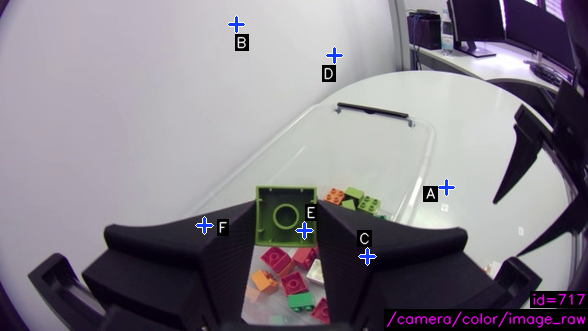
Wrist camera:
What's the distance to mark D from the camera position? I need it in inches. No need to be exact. 29 inches
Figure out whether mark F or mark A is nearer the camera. mark F
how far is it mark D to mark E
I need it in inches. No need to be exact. 31 inches
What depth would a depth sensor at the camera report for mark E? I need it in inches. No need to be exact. 4 inches
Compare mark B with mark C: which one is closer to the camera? mark C
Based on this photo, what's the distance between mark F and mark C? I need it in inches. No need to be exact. 2 inches
